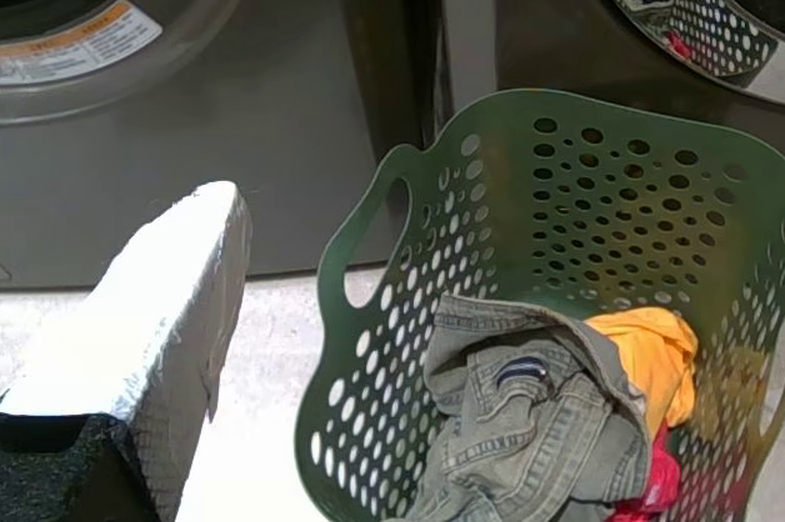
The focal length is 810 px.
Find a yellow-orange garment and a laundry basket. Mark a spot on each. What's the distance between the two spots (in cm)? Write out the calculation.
Yellow-orange garment: pixel (656, 341), depth ≈ 75.1 cm
Laundry basket: pixel (595, 206), depth ≈ 75.1 cm
Gap across the image ≈ 13.8 cm
Depth gap = 75.1 − 75.1 = 0.0 cm
Total distance = √(gap across the image² + depth gap²) = √(13.8² + 0.0²) = 13.8 cm
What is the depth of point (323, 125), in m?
0.730
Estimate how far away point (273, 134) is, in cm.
73.4
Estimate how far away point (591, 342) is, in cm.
66.6
